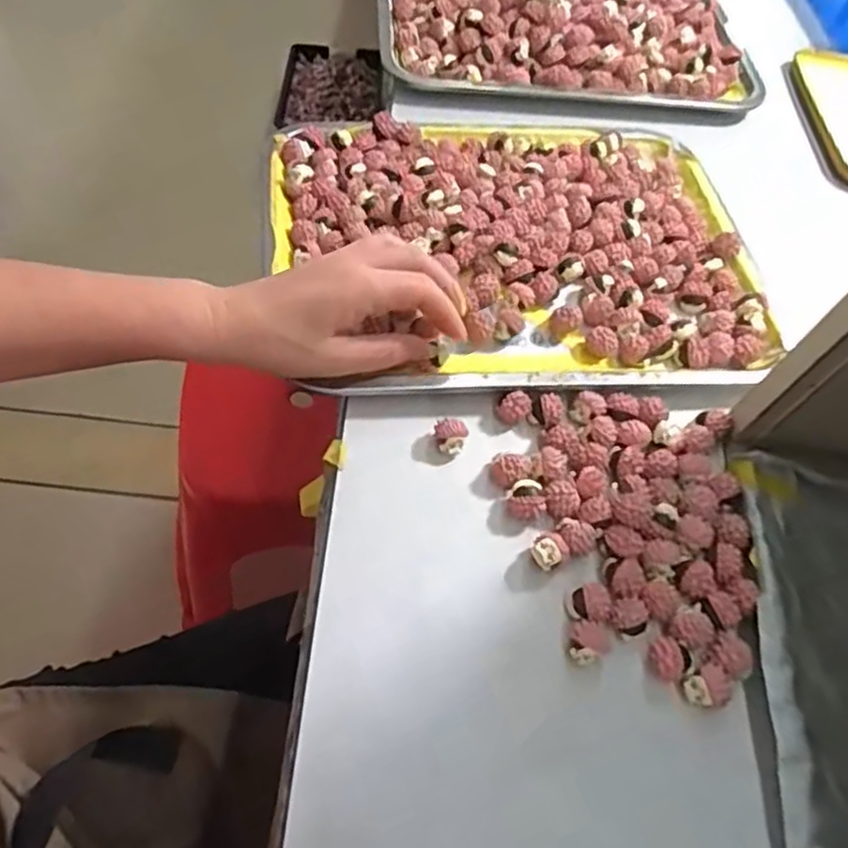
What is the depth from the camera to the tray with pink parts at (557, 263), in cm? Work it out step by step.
Edge pixels: (270, 233), (752, 269)
Actual span across the view ≈ 34.8 cm
Span in the image = √((752 − 270)² + (269 − 233)²) = 483 px
Focal length ≈ 670 px
Depth = focal length × actual span / span in the image = 670 × 34.8 / 483 = 48.3 cm
